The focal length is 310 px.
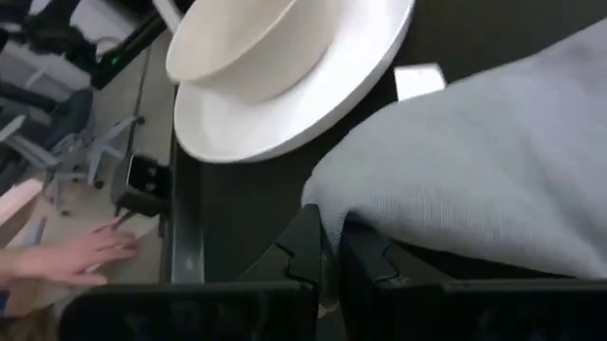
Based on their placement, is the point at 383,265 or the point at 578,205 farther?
the point at 578,205

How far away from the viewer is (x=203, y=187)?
0.285m

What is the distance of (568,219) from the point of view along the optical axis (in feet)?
0.387

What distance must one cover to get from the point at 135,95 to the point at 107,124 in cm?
40.9

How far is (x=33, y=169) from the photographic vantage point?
7.424 feet

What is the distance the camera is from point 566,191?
12.2 centimetres

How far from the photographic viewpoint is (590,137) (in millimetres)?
131

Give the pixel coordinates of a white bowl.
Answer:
(246, 38)

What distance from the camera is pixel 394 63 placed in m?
0.221

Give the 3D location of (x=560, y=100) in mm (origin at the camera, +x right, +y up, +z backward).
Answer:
(120, 33, -144)

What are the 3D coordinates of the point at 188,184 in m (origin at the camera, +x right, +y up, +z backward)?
(-0.106, -0.011, -0.284)

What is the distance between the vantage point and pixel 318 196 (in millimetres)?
105

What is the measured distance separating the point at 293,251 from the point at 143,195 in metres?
0.242

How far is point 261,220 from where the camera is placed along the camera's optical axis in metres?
0.227

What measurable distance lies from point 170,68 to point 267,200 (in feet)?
0.472

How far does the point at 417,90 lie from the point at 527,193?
0.100 meters

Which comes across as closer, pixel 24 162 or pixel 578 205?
pixel 578 205

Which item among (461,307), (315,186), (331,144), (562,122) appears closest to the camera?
(461,307)
